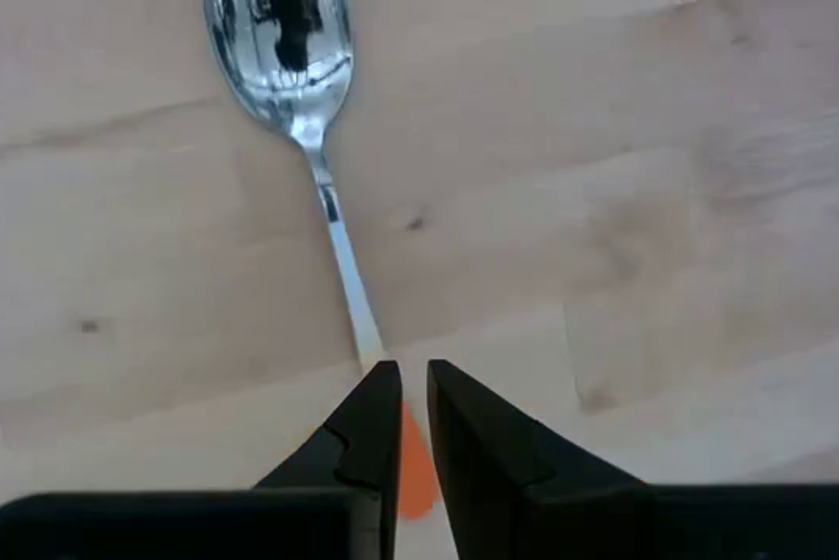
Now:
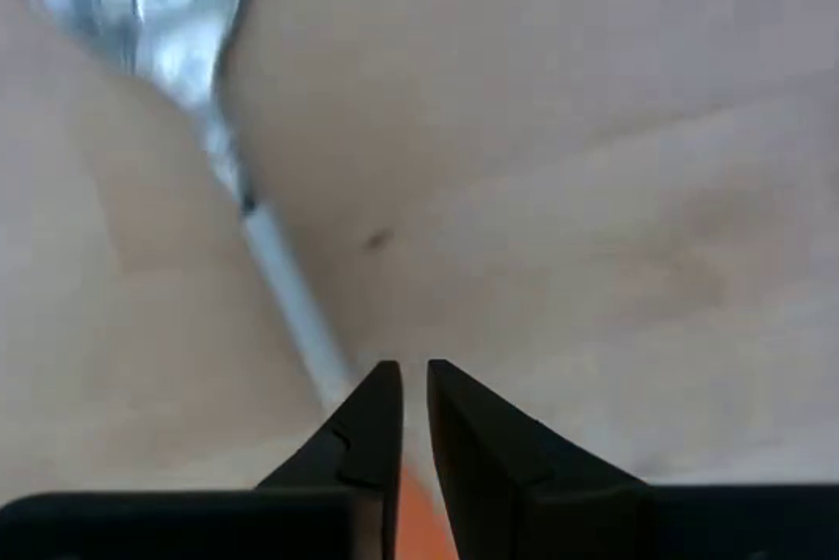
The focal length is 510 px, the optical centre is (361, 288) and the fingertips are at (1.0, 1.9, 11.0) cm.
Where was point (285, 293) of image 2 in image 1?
[349, 272]
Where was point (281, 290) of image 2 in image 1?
[346, 270]
